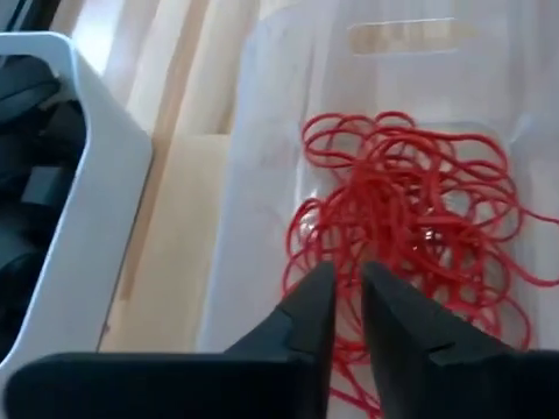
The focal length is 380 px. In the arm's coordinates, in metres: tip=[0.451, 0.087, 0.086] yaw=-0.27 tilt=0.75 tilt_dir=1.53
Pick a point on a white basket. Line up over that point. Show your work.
White basket: at (72, 297)
Spot straight below the gripper: (374, 314)
Gap right in the picture ≈ -0.148 m
Gap up in the picture ≈ 0.008 m
Picture right, in the arm's axes = (cos(yaw), sin(yaw)) = (cos(-0.27), sin(-0.27)) = (0.964, -0.267)
Picture up, in the arm's axes = (-sin(yaw), cos(yaw)) = (0.267, 0.964)
Move = gap right × picture right + gap up × picture up = -0.148 × (0.964, -0.267) + 0.008 × (0.267, 0.964) = (-0.141, 0.047) m
Goal = tip + move = (0.451, 0.087) + (-0.141, 0.047) = (0.310, 0.134) m
Distance to move = √((-0.141)² + 0.047²) = 0.149 m
Lined up before the move (within 0.02 m)? 0.149 ≥ 0.02, so no
